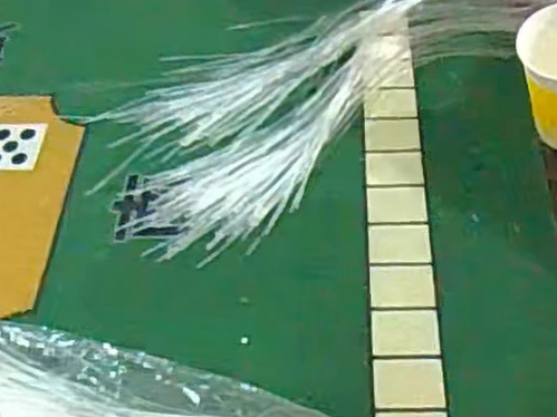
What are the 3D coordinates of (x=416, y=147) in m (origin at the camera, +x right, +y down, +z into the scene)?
(0.097, -0.043, 0.542)

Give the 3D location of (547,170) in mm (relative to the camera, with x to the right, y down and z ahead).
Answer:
(182, -26, 518)

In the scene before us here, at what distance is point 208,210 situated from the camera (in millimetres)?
520

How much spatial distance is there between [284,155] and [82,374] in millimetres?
190

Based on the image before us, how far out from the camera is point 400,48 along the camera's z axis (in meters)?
0.591

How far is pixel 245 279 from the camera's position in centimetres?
48.9

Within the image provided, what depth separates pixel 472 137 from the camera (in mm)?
540

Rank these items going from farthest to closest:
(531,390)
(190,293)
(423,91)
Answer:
(423,91), (190,293), (531,390)

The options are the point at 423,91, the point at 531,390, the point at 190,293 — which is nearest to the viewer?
the point at 531,390

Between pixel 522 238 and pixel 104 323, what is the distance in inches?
10.31

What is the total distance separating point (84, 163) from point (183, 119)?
75 millimetres

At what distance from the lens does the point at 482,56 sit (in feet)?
1.916

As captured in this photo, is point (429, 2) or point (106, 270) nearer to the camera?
point (106, 270)

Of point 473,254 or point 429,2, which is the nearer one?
point 473,254

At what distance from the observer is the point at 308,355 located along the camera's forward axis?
455mm

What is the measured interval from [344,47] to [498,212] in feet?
0.585

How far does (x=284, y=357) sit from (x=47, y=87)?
0.304 meters

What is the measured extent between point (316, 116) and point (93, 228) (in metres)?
0.169

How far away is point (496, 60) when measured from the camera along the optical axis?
577mm

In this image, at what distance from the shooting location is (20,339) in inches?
18.48

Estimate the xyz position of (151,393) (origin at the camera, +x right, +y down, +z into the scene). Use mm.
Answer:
(-68, 99, 438)

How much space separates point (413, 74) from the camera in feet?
1.897
